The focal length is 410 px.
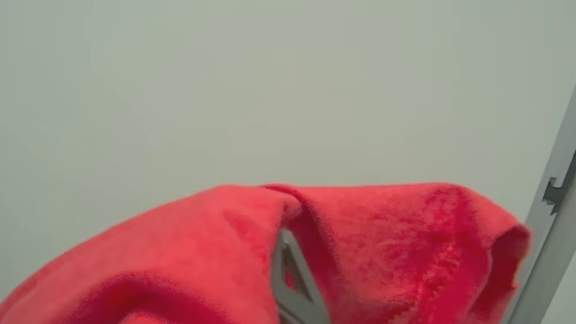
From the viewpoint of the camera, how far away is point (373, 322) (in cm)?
12.4

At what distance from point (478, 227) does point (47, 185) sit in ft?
2.258

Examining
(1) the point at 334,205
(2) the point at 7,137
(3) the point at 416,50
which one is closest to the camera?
(1) the point at 334,205

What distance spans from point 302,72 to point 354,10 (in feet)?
0.322

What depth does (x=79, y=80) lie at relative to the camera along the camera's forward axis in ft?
1.927

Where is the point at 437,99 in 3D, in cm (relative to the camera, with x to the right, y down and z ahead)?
(19.8, -8.1, 56.7)

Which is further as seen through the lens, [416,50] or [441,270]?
[416,50]

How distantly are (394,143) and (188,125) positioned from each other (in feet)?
0.973

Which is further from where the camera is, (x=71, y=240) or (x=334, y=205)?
(x=71, y=240)

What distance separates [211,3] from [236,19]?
0.129ft

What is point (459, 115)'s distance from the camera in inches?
22.44

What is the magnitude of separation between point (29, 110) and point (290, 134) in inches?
16.22

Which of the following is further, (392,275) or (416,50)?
(416,50)

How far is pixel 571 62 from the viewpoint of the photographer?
0.546 m

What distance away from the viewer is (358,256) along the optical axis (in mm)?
120

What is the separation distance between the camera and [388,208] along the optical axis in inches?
4.91

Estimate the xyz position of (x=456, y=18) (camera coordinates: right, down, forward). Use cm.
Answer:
(20.7, -17.6, 54.0)

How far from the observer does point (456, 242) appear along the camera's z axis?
124 mm

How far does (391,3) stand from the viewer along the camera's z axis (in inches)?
21.23

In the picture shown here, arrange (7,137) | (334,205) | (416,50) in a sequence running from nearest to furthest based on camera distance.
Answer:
(334,205)
(416,50)
(7,137)

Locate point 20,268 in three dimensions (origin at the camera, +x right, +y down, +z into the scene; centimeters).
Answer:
(-49.3, 19.4, 67.8)

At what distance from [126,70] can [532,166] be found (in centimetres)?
58.4

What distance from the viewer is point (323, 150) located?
23.32 inches
